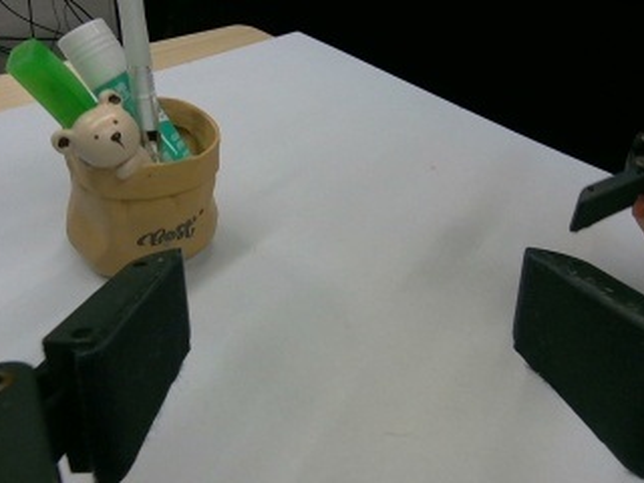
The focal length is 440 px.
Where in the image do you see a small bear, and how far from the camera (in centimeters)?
(105, 137), 18.2 centimeters

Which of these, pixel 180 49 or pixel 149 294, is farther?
pixel 180 49

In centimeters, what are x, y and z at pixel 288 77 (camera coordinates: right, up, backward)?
(-3.7, 18.5, -49.2)

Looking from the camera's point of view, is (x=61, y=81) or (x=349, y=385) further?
(x=349, y=385)

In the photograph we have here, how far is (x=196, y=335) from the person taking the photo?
234 mm

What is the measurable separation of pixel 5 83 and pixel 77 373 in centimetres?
46.7

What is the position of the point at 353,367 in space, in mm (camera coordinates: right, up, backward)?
(17, -69, -240)

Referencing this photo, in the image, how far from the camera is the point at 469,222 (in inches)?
14.24

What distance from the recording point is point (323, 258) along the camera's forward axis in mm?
296

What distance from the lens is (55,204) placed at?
11.03 inches

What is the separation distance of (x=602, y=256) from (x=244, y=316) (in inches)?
12.01

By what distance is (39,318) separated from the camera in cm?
22.1

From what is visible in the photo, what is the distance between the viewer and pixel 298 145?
39.2 centimetres

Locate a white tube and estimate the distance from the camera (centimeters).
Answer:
[97, 51], 20.8 centimeters

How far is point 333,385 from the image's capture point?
0.230 meters

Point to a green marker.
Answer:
(49, 81)

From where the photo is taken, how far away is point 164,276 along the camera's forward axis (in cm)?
8.3

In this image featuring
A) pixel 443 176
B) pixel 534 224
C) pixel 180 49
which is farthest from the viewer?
pixel 180 49

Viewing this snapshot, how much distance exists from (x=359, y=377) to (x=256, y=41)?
517 mm

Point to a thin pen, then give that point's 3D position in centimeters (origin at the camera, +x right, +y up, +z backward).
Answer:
(135,61), at (-8.6, 8.3, -20.1)

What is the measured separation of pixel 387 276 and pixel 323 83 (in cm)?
29.0
